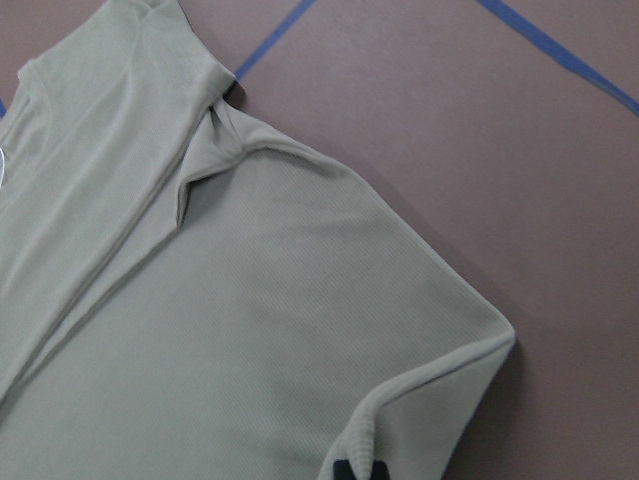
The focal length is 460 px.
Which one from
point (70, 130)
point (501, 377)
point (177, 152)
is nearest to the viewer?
point (501, 377)

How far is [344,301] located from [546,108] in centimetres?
18.1

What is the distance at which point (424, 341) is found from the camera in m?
0.293

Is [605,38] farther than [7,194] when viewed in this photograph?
No

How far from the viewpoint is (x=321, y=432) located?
0.304 m

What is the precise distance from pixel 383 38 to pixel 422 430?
0.273 metres

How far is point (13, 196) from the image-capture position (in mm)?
478

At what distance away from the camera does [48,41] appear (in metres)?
0.511

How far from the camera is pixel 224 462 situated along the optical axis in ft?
1.061

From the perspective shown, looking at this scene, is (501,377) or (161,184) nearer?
(501,377)

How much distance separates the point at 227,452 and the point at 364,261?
0.165 m

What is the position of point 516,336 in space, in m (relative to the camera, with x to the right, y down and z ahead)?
(0.116, 0.058, 0.274)

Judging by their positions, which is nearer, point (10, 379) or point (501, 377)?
point (501, 377)

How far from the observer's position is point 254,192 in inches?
14.44

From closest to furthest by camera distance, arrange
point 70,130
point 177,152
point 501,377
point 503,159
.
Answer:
point 501,377
point 503,159
point 177,152
point 70,130

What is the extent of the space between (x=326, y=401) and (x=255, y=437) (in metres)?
0.058

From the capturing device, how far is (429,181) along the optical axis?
1.028ft

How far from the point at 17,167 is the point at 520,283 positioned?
499mm

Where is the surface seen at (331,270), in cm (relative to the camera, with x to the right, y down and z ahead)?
(0.8, 2.3, 32.8)

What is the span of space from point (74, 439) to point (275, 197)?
260mm

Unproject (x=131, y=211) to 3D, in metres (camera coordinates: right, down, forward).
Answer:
(-0.165, -0.024, 0.402)

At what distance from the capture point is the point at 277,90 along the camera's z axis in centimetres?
37.7

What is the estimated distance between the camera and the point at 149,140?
41.3 centimetres
